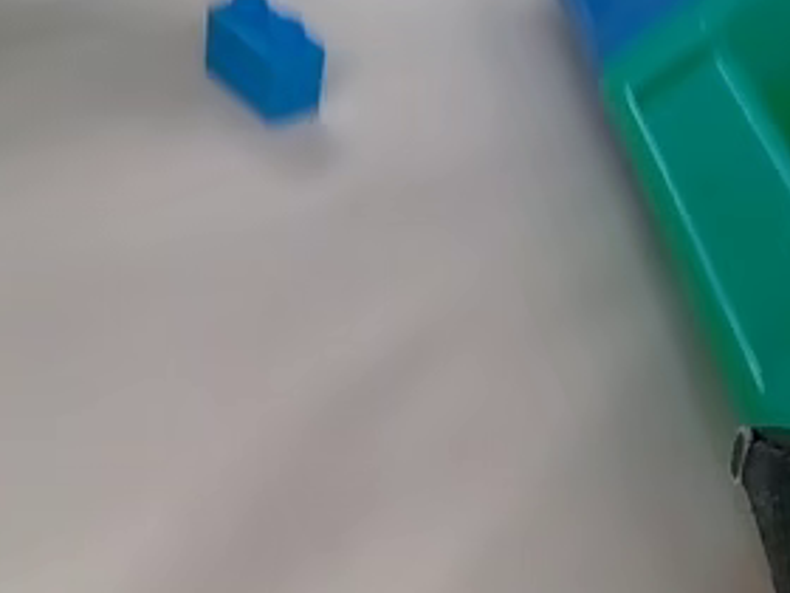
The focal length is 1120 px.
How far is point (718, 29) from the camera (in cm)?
23.7
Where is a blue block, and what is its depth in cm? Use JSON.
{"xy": [266, 57], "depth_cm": 26.7}
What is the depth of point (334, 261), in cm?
24.4
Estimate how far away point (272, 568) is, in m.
0.186
